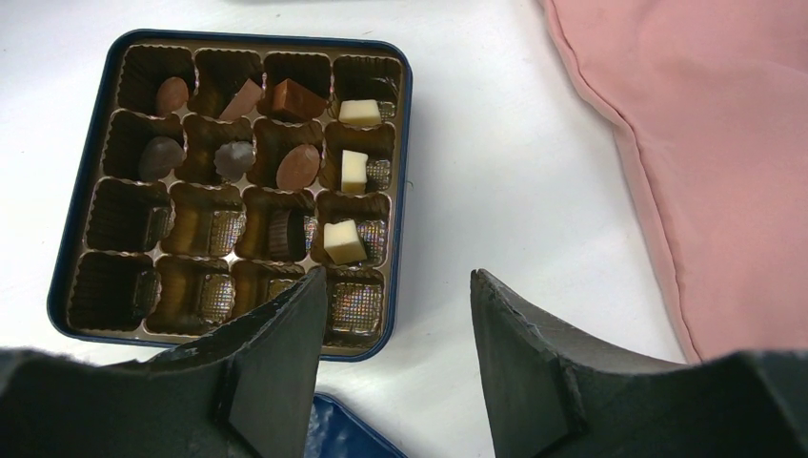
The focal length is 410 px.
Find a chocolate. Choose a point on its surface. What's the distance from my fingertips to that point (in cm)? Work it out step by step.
Where the fingertips would meet: at (397, 277), depth ≈ 15.0 cm
Chocolate: at (298, 105), depth ≈ 26.2 cm
Forward = object depth − fingertip depth = 26.2 − 15.0 = 11.2 cm
Right of the fingertips ≈ -6.4 cm
Down from the fingertips ≈ -9.7 cm
Straight-line distance = √(forward² + right² + down²) = √(11.2² + (-6.4)² + (-9.7)²) = 16.1 cm
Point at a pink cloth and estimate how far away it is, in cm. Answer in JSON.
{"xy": [688, 67], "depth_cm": 27.4}
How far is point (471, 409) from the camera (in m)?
0.257
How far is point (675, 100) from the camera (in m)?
0.277
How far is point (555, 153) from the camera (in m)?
0.290
